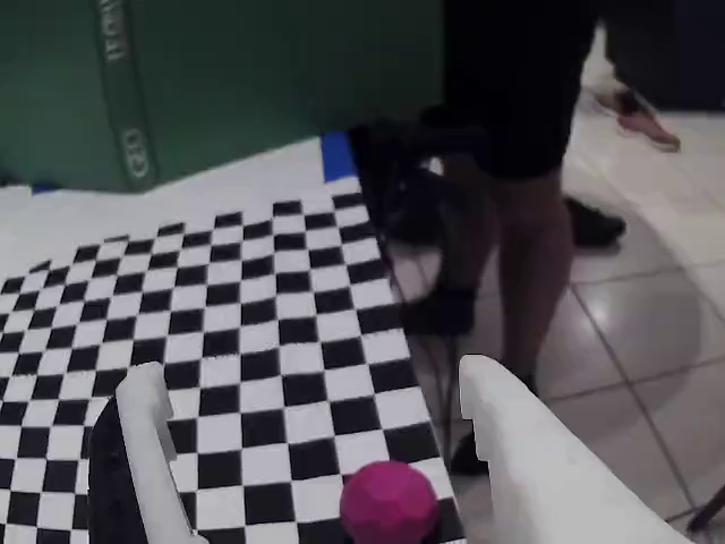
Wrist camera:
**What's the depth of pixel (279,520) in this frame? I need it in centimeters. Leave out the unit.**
21.4

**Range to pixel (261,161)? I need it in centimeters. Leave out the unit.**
46.4

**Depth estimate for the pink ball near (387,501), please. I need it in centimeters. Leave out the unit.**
18.8

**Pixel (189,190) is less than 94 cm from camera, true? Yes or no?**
yes

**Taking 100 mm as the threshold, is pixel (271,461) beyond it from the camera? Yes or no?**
yes

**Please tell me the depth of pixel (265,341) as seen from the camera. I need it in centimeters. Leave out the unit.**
29.7

